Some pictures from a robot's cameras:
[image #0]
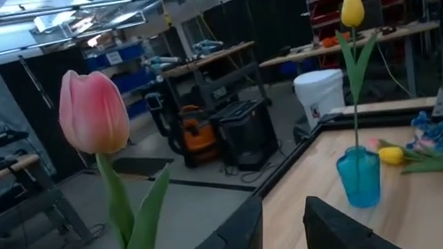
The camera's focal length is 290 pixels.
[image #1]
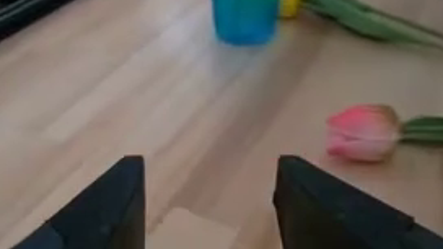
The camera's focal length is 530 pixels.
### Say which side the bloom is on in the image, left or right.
Right

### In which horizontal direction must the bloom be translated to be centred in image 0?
Right

